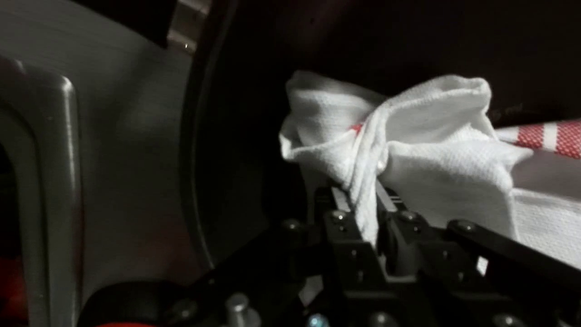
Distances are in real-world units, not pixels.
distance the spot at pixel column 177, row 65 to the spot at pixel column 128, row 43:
1.0 in.
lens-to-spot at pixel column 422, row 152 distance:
5.8 in.
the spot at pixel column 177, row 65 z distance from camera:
6.4 in.
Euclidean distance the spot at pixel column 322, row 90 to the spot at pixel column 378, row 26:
1.6 in.
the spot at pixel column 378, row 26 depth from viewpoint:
6.0 in.
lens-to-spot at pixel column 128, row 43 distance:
6.3 in.
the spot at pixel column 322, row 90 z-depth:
5.8 in.
